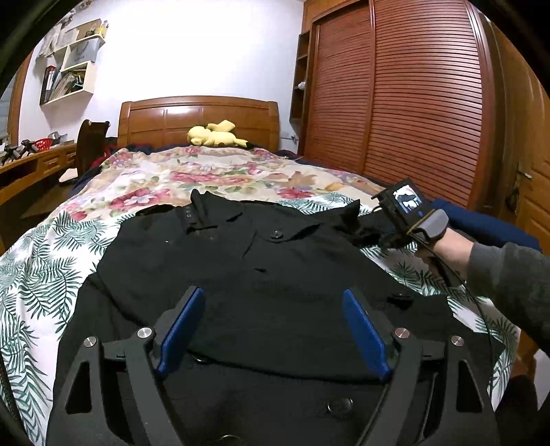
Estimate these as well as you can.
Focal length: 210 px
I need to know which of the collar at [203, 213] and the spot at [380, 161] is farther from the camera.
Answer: the spot at [380, 161]
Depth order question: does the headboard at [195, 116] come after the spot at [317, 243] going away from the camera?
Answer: yes
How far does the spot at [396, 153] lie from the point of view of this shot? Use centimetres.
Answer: roughly 84.5 centimetres
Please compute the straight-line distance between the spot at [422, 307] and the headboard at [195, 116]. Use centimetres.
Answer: roughly 183.9 centimetres
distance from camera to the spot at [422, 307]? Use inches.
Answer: roughly 7.9 inches
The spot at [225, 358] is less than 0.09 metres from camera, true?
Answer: no
